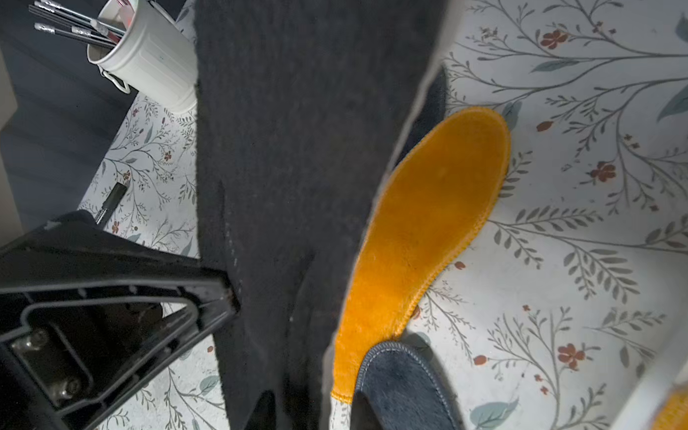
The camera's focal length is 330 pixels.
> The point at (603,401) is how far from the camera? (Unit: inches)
8.0 inches.
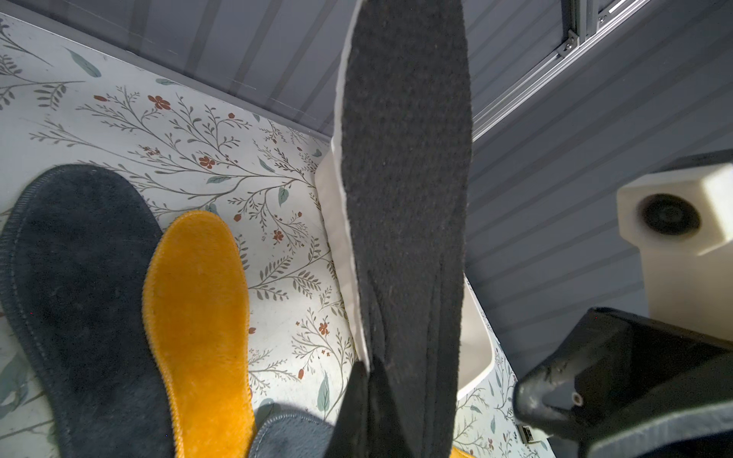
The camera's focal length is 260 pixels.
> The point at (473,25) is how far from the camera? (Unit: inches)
17.5 inches.
